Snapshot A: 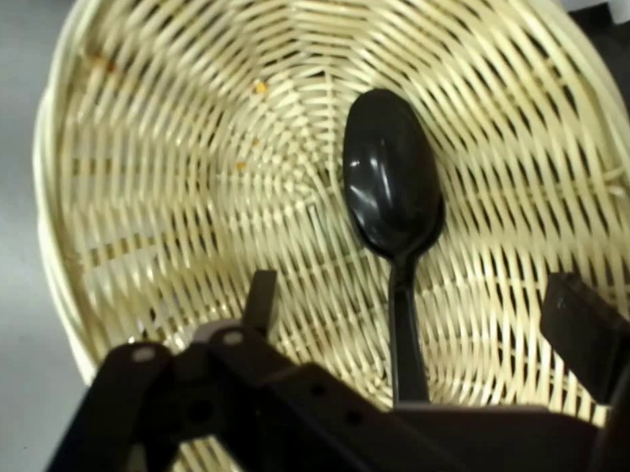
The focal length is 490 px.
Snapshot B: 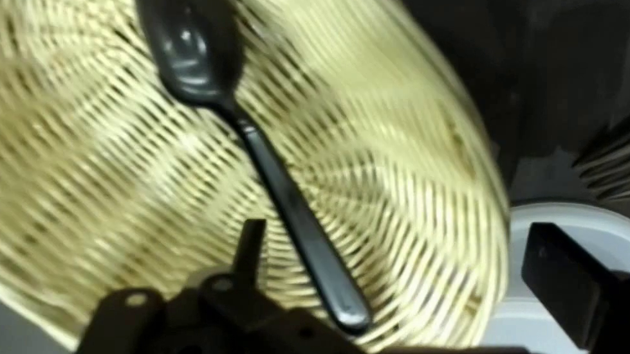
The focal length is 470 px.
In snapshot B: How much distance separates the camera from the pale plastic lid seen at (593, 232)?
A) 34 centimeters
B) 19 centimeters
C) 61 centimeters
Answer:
B) 19 centimeters
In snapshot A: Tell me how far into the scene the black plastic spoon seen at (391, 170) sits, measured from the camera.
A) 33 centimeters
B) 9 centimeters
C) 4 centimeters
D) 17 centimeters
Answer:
D) 17 centimeters
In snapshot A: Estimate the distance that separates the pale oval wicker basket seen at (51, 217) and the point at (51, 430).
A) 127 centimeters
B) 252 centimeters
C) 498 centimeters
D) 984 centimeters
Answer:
A) 127 centimeters
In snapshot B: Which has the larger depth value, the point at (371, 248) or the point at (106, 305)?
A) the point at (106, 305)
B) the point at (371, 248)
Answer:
B) the point at (371, 248)
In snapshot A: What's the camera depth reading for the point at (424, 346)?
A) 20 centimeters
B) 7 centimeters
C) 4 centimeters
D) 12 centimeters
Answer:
A) 20 centimeters
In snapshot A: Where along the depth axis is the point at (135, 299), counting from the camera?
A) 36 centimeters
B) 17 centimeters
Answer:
B) 17 centimeters
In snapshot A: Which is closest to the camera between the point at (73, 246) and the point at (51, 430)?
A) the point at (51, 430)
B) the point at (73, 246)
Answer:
B) the point at (73, 246)
